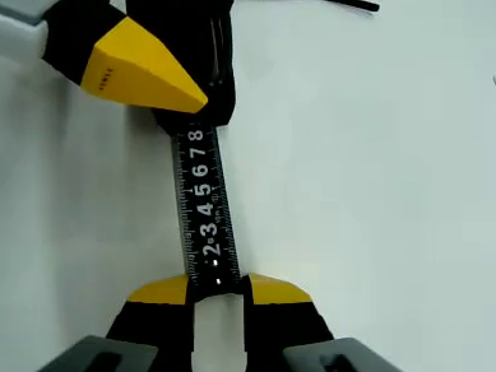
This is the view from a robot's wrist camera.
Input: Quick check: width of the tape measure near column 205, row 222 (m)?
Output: 0.023 m, roughly.
